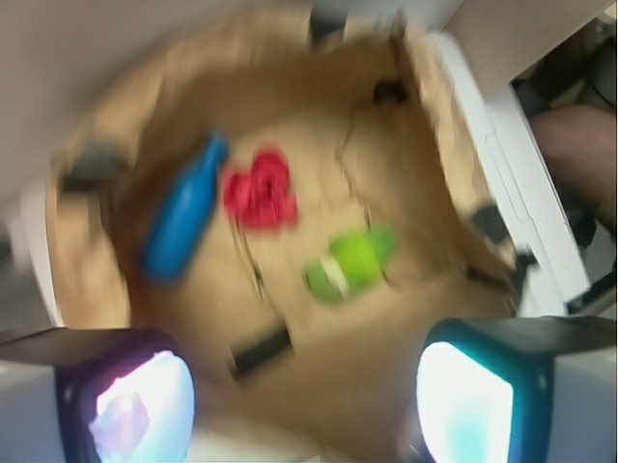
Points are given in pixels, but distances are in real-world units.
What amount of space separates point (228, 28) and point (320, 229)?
0.510ft

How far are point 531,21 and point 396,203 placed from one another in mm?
158

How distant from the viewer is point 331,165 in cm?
26.8

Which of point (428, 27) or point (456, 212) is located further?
point (428, 27)

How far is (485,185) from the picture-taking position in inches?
6.01

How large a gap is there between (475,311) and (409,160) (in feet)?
0.43

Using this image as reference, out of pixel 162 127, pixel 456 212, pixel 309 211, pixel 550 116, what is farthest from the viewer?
pixel 550 116

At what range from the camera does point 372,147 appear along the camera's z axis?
268 millimetres

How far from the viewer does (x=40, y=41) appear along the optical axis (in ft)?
0.52

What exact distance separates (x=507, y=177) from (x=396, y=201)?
0.11m

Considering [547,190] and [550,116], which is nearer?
[547,190]

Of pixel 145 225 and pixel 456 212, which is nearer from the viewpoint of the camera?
pixel 456 212

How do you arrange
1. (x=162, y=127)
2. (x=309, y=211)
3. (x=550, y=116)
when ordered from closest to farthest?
(x=162, y=127)
(x=309, y=211)
(x=550, y=116)

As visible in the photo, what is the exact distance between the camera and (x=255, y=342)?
0.25 metres

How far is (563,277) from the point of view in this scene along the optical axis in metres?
0.27

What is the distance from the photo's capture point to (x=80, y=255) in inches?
6.01

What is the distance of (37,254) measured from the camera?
25.9 centimetres

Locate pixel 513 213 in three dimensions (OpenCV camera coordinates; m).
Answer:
(0.194, -0.020, 0.273)

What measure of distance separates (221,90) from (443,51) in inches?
8.03

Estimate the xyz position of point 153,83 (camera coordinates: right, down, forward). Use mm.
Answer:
(-74, -81, 163)

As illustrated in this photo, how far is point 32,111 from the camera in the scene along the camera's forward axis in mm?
200

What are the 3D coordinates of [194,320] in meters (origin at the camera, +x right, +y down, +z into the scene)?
(-0.077, 0.066, 0.246)

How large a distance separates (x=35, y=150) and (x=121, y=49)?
0.395 feet
